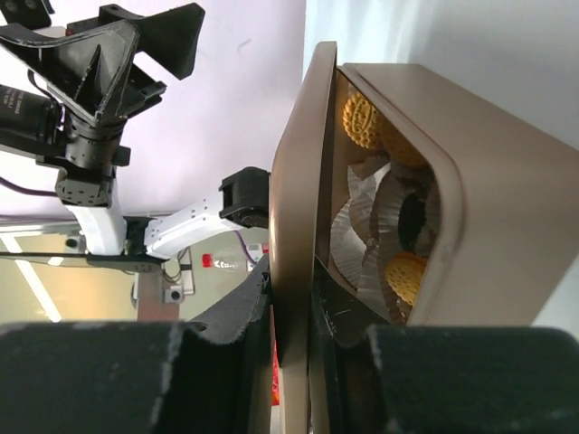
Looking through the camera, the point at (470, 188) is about 117 millimetres away.
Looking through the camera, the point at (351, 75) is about 218 millimetres away.
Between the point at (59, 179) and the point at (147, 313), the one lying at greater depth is the point at (147, 313).
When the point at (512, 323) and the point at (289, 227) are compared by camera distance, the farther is the point at (512, 323).
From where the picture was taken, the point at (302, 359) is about 110 millimetres away.
